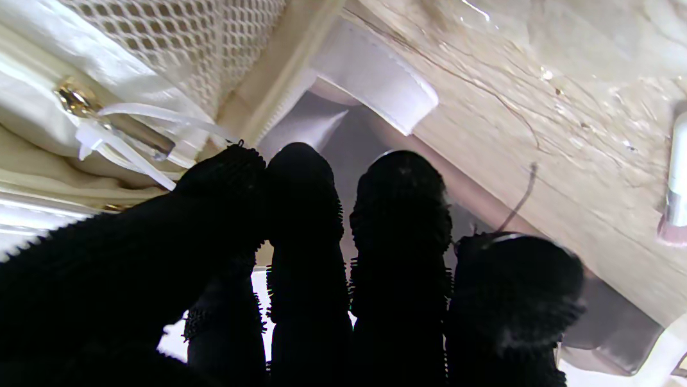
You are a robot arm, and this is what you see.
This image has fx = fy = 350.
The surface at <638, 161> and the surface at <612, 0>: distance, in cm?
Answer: 10.3
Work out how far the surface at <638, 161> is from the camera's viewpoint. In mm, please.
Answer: 172
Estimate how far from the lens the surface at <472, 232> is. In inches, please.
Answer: 18.0
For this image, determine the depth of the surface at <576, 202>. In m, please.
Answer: 0.280
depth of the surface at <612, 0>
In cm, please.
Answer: 10.1
